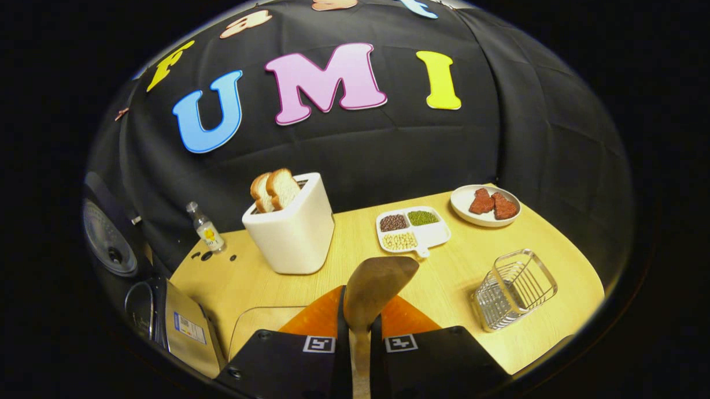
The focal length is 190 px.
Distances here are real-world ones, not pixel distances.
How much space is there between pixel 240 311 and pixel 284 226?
0.799 ft

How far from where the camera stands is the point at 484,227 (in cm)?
36.1

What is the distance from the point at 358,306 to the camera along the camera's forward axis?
7.8 centimetres

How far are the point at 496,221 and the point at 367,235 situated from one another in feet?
1.050

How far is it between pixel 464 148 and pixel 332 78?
1.949 feet

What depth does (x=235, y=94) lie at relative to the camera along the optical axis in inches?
16.52

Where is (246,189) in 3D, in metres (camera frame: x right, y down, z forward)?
(-0.387, -0.043, 0.578)

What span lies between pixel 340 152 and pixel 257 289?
0.507 m

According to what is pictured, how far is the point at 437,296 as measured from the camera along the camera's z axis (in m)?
0.239

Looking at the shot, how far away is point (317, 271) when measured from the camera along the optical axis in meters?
0.356

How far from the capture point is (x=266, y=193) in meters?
0.311

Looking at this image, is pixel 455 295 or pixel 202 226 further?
pixel 202 226

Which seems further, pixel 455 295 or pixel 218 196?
pixel 218 196

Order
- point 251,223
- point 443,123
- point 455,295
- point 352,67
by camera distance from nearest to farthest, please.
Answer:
point 455,295 < point 251,223 < point 352,67 < point 443,123

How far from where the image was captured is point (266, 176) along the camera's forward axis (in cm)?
32.6

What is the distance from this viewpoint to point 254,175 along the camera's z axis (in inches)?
22.26

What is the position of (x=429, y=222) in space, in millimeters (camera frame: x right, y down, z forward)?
(180, 61, 420)

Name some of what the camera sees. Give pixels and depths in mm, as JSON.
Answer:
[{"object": "light wooden table", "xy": [460, 265], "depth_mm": 285}]
